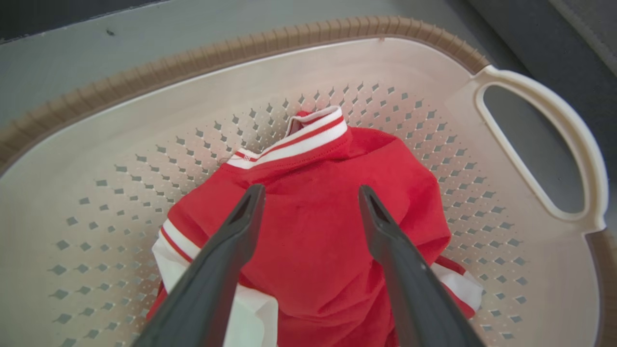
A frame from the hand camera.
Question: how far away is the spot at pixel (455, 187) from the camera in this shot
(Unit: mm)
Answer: Roughly 186 millimeters from the viewpoint.

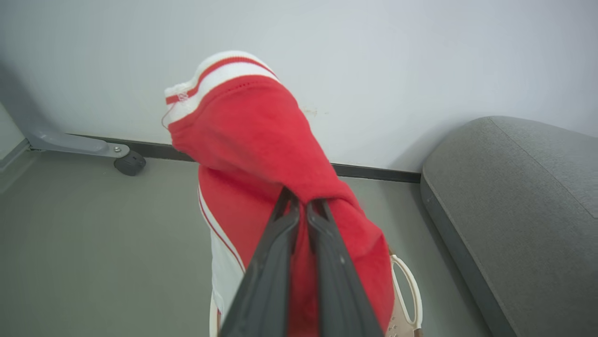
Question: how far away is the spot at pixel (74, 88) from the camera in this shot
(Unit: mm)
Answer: Roughly 453 millimeters from the viewpoint.

